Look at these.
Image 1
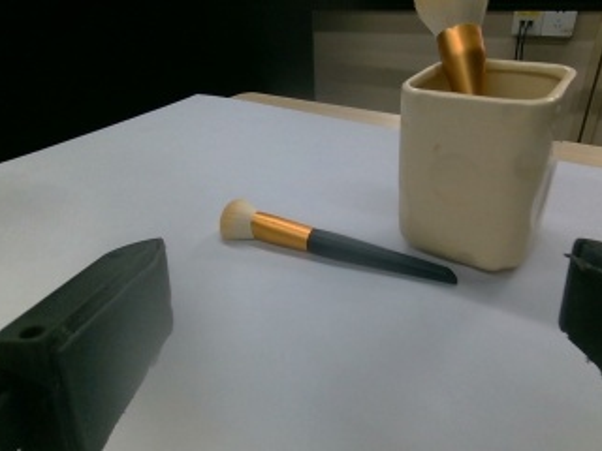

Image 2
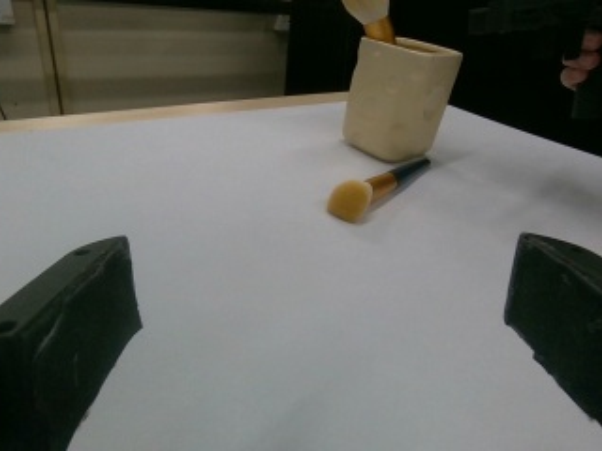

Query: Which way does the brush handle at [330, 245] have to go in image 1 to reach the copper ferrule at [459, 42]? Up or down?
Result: up
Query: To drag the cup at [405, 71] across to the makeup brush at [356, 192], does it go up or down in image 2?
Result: down
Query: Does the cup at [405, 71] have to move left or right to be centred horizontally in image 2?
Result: left
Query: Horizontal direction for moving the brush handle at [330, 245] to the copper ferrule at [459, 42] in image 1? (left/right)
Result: right
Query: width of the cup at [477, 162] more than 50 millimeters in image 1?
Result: yes
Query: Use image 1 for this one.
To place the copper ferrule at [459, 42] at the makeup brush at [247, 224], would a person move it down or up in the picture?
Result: down
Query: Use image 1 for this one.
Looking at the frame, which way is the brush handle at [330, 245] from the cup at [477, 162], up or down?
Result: down
